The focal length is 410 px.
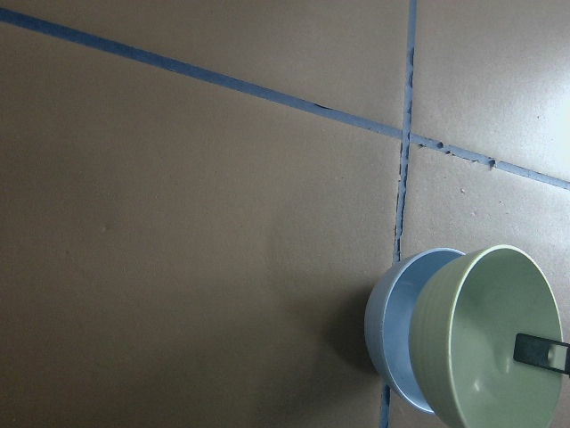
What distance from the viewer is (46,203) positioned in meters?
0.280

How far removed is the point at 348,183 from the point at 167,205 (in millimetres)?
164

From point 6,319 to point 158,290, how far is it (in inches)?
3.75

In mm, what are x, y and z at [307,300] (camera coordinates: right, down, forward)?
(19, 71, 352)

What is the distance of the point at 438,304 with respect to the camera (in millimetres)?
268

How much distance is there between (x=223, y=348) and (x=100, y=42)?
0.809 feet

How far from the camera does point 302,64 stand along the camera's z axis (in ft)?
1.227

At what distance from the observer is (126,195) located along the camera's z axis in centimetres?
30.2

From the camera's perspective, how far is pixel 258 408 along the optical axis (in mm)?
325

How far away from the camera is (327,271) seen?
1.192 feet

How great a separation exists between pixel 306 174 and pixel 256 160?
4.8 centimetres

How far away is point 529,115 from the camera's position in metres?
0.497

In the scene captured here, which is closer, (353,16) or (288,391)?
(288,391)

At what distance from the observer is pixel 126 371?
290mm

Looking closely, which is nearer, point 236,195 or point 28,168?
point 28,168

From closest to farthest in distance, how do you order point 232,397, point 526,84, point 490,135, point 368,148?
point 232,397
point 368,148
point 490,135
point 526,84

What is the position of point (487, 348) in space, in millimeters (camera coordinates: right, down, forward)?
(161, 105, 329)

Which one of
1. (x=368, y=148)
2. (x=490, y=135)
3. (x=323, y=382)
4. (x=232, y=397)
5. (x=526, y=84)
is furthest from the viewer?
(x=526, y=84)

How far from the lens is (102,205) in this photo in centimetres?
29.5

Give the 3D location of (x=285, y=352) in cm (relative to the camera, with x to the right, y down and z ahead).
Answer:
(0.0, 11.1, 33.9)

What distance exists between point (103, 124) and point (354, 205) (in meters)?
0.220

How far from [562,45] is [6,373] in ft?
2.264

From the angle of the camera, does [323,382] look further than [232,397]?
Yes
